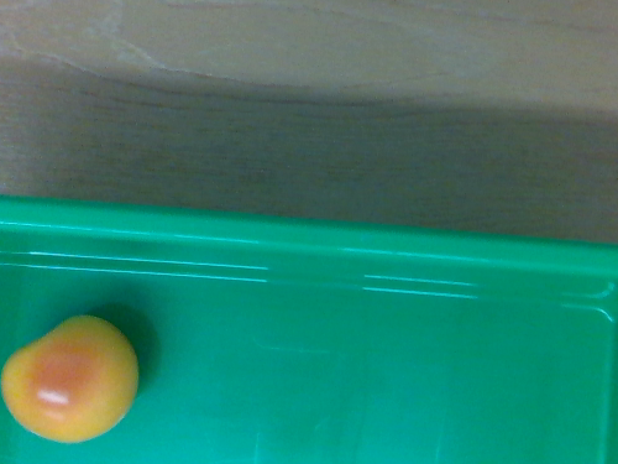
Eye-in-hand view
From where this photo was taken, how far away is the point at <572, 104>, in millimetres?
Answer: 411
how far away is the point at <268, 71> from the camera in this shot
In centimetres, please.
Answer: 41.1
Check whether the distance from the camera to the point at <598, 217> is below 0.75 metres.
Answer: Yes
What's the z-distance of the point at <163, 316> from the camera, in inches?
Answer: 16.0
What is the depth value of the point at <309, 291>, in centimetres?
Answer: 40.8
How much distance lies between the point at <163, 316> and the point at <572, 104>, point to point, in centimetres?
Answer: 25.0
